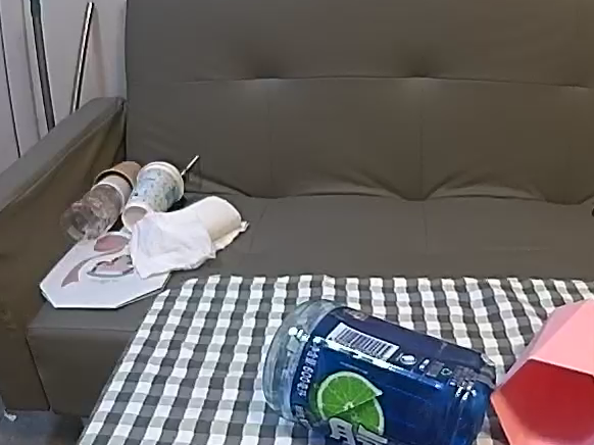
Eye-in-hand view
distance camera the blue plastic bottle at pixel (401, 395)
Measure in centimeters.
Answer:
About 29.5 centimeters
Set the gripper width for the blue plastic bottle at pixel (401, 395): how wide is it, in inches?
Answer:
About 2.5 inches
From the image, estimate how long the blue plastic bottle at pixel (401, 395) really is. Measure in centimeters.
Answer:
About 11.5 centimeters
